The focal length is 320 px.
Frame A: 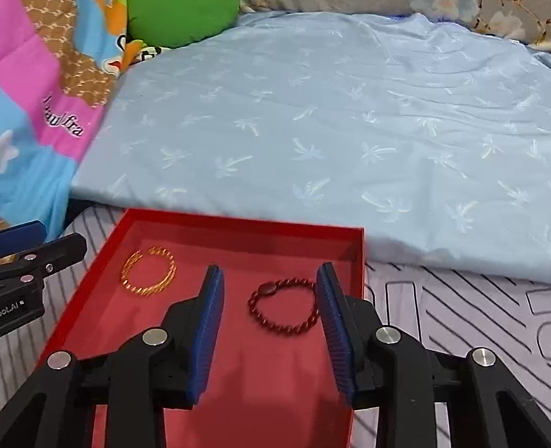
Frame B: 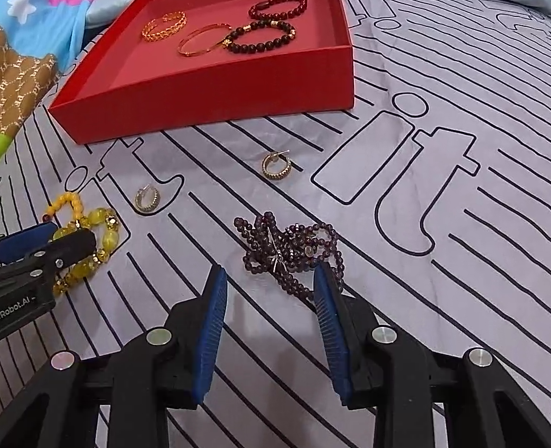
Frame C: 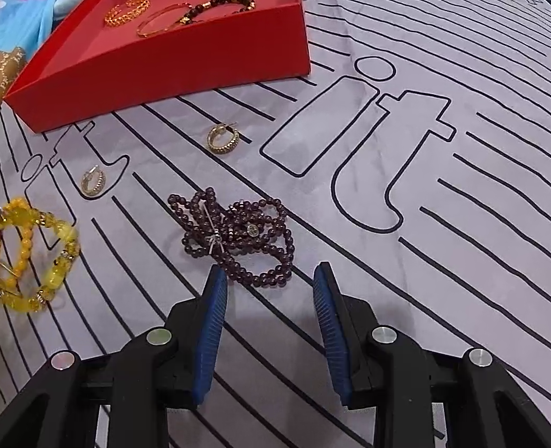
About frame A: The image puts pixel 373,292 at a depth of 0.285 metres.
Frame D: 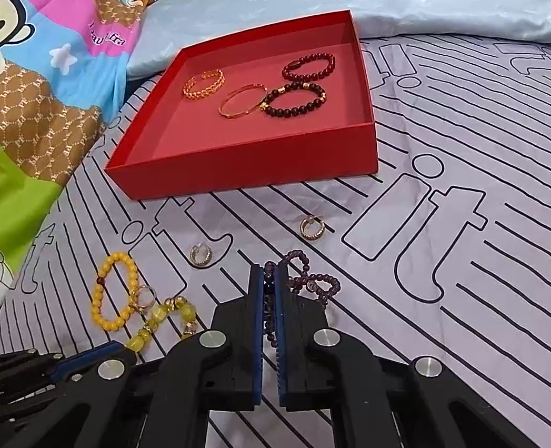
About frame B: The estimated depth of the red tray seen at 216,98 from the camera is 0.203 metres.
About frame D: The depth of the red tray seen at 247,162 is 0.244 metres.
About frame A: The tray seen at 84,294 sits 0.257 metres from the camera.
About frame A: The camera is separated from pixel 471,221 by 0.284 metres.
